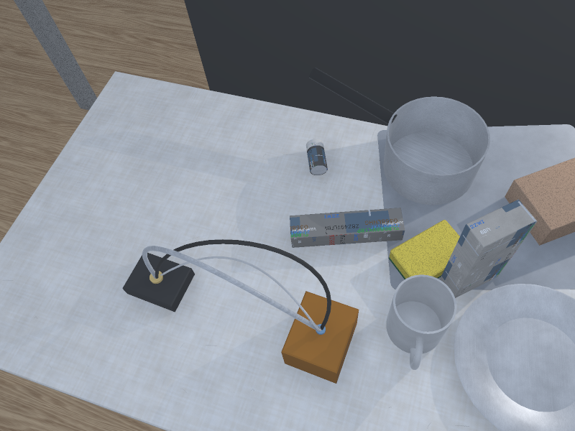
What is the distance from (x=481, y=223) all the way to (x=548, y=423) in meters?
0.298

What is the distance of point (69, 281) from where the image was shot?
0.875 meters

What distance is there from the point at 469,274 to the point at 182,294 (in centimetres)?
45.1

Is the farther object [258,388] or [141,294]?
[141,294]

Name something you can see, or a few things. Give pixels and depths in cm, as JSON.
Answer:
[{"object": "sponge", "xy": [425, 251], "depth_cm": 82.1}, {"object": "battery", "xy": [316, 156], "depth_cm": 93.0}, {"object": "mug", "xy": [421, 313], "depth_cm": 79.8}, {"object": "box", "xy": [346, 228], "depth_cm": 84.7}]

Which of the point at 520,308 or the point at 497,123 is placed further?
the point at 497,123

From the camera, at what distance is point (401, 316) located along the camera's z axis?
0.798 metres

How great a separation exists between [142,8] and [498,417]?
98.32 inches

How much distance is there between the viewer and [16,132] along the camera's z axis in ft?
7.199

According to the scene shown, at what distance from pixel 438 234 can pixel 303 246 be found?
0.224 metres

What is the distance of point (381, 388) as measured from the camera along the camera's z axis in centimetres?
74.9

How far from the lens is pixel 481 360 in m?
0.752

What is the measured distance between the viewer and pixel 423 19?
3.871ft

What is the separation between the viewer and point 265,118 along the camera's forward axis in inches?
40.50

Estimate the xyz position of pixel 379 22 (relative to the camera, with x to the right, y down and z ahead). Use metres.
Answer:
(0.223, -0.466, 1.225)

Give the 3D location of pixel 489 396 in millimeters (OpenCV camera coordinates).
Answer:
(288, 258, 722)

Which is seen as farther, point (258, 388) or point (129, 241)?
point (129, 241)

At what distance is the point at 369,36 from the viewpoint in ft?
4.162
